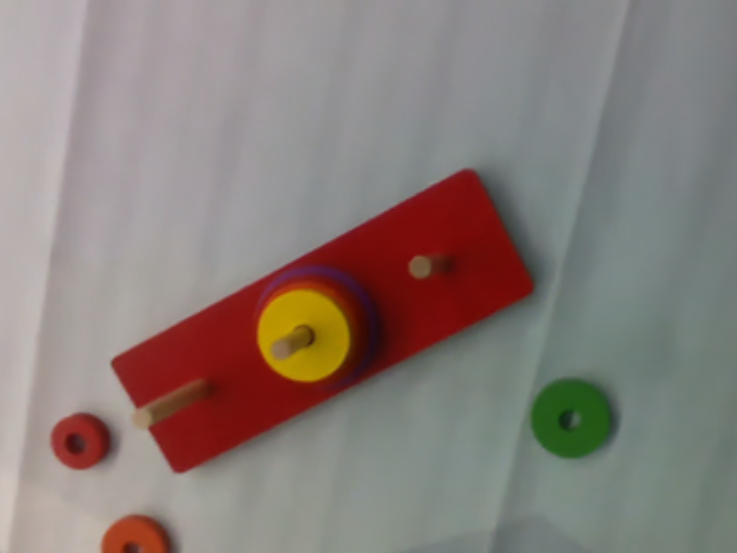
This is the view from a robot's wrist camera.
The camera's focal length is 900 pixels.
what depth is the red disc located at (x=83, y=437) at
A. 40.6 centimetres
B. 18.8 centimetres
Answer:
A.
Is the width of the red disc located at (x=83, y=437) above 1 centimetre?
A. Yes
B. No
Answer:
A.
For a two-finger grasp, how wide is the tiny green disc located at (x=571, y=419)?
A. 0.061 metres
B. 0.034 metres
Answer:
B.
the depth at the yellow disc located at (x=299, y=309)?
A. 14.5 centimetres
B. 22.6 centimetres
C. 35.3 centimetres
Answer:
C.
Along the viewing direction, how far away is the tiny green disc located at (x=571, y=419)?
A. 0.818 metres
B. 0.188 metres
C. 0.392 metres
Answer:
C.
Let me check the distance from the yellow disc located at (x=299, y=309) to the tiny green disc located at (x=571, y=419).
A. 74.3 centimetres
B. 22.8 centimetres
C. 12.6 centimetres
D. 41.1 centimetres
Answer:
C.
